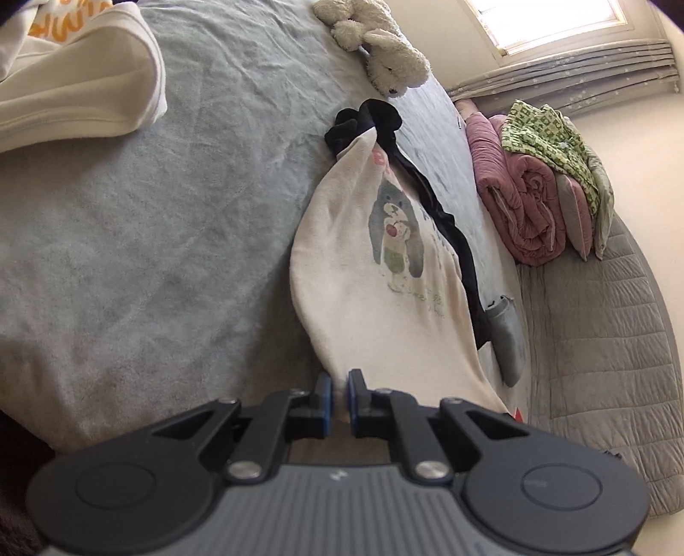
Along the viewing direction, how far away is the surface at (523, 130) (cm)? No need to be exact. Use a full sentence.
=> The distance between the lens and the surface at (523, 130) is 95 cm.
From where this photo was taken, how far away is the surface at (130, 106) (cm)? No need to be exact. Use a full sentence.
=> The surface at (130, 106) appears at a camera distance of 12 cm.
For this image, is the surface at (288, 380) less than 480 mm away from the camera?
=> yes
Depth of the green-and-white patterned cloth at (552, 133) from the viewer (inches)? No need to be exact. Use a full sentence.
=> Seen from the camera, the green-and-white patterned cloth at (552, 133) lies at a depth of 38 in.
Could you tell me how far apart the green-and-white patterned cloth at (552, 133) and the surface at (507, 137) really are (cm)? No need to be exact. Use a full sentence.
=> The segment joining the green-and-white patterned cloth at (552, 133) and the surface at (507, 137) has a length of 26 cm.
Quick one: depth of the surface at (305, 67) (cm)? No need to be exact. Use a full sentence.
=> Seen from the camera, the surface at (305, 67) lies at a depth of 33 cm.
